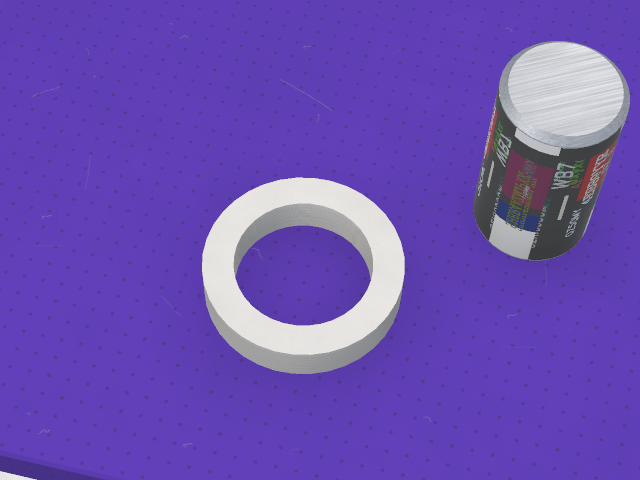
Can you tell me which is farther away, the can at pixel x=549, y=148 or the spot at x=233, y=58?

Looking at the can at pixel x=549, y=148 and the spot at x=233, y=58, the one further back is the spot at x=233, y=58.

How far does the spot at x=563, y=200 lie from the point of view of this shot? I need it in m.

In this image, the depth of the spot at x=563, y=200 is roughly 0.733 m.

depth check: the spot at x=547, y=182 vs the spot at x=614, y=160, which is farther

Of the spot at x=547, y=182 and the spot at x=614, y=160, the more remote from the camera is the spot at x=614, y=160.

